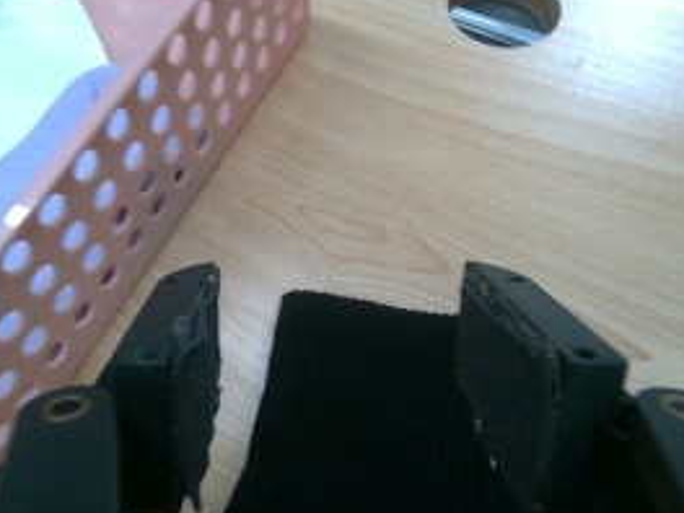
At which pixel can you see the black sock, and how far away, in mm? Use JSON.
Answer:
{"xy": [353, 480], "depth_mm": 171}

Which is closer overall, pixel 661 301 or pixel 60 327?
pixel 60 327

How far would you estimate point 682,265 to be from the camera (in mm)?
213

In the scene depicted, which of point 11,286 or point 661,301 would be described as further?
point 661,301

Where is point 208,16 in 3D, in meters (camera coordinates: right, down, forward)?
(-0.041, -0.073, 0.171)

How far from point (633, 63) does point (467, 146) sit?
0.083 meters

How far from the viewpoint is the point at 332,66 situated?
25.0 cm

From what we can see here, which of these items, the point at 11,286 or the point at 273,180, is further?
the point at 273,180

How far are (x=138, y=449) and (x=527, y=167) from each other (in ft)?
0.645

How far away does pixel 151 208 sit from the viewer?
189 mm

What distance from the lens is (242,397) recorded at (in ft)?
0.624

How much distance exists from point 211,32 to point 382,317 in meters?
0.107

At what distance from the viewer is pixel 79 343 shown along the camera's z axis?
182 mm

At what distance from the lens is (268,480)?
0.557ft

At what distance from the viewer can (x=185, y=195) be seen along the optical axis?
0.211m

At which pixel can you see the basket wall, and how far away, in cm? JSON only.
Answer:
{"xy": [66, 275], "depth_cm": 15.9}

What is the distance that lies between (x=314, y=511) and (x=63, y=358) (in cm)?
9.4

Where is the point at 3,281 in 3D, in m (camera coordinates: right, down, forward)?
(-0.085, 0.006, 0.133)

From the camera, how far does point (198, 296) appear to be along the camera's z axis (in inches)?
3.50
